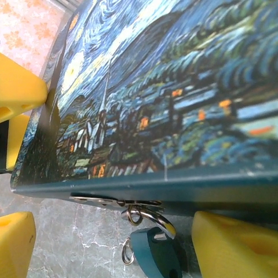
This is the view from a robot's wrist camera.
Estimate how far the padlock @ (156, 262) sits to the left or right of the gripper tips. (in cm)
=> For the padlock @ (156, 262): 1.9 cm right.
